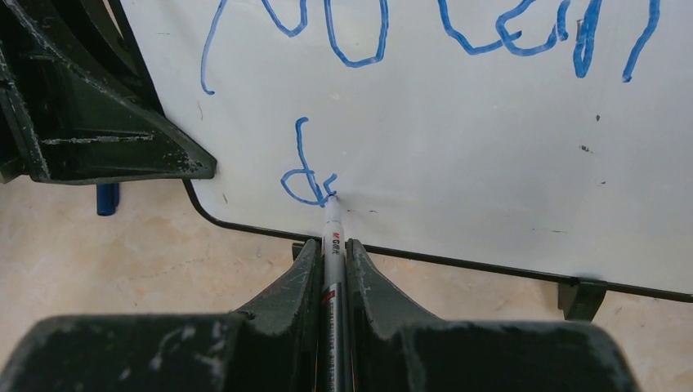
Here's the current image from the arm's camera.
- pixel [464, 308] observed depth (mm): 217
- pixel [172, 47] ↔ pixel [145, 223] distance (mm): 157
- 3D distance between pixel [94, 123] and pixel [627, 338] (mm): 313
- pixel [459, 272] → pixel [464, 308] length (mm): 22
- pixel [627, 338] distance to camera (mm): 200
